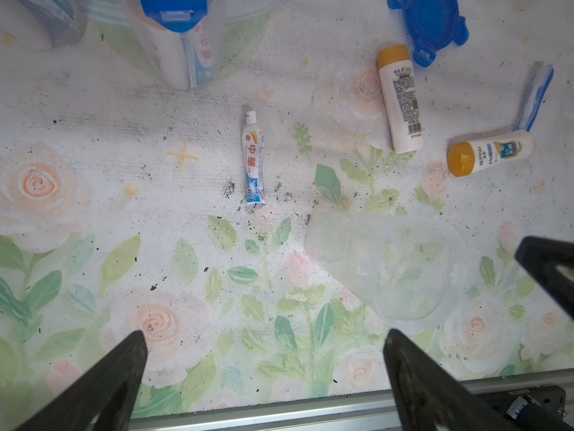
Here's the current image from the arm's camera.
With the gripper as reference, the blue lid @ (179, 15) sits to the left.
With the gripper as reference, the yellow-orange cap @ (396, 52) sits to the right.
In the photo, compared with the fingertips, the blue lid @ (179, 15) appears higher.
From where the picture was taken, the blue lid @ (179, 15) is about 0.13 metres away.
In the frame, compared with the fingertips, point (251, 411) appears lower.
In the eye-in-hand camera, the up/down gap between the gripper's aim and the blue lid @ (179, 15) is 0.12 metres up.
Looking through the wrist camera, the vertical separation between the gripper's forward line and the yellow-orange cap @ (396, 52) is 0.11 metres up.
